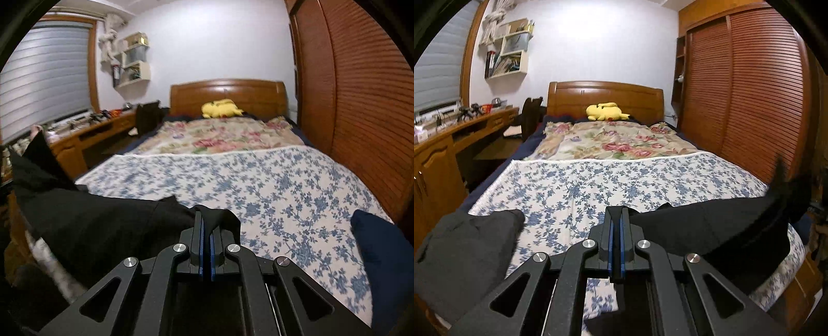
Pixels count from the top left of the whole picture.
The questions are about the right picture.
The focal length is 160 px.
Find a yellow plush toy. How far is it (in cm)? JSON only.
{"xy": [606, 111], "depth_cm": 154.1}
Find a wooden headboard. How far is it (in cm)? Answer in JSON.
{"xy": [605, 95], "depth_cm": 162.3}
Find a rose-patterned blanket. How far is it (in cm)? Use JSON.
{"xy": [616, 142], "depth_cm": 112.0}
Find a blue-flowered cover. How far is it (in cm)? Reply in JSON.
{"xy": [621, 180], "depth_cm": 63.3}
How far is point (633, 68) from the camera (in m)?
1.59
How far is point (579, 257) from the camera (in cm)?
6.8
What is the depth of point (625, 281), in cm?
6.5
